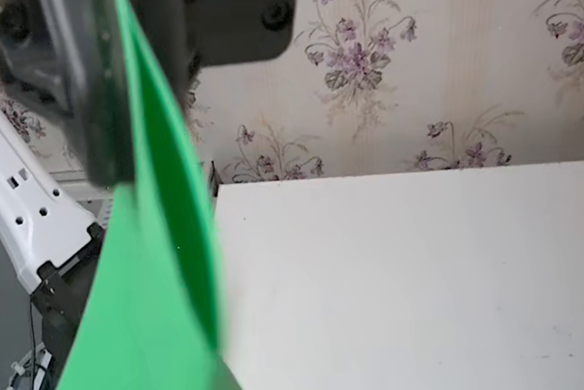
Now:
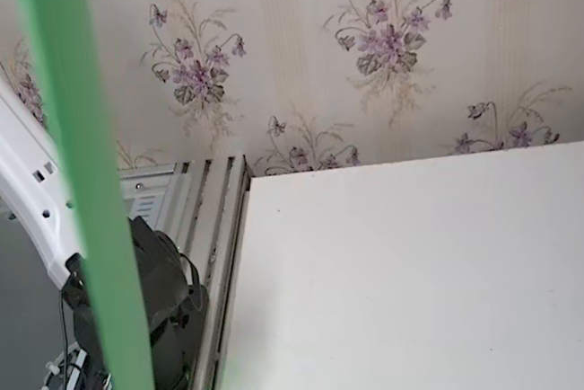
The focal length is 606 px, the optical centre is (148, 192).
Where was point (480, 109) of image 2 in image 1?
[439, 128]
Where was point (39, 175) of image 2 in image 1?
[13, 181]
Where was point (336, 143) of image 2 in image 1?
[302, 154]
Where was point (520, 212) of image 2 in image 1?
[472, 230]
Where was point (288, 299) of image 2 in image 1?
[251, 307]
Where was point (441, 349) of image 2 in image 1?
[394, 360]
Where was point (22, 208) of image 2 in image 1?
out of view
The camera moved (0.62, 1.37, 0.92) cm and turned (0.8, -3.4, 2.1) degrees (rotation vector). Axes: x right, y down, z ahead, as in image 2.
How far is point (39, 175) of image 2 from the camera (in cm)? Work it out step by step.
In image 1: (13, 181)
Lens distortion: small
Without the rotation = (13, 181) rotated by (-0.8, 3.4, -2.1) degrees = (50, 194)
Shift in y = 194 - 175 = 19 px
Pixels from centre = 194 - 192 = 2 px
Depth = (focal length * move down - pixels from centre * move ahead) / shift = (606 * 1.37 - 2 * 0.92) / 19 = (830.22 - 1.84) / 19 = 828.38 / 19 = 43.6 cm
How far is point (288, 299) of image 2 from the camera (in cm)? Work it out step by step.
In image 1: (251, 307)
Lens distortion: small, but non-square pixels can throw off triangulation
Depth ~ 55.7 cm
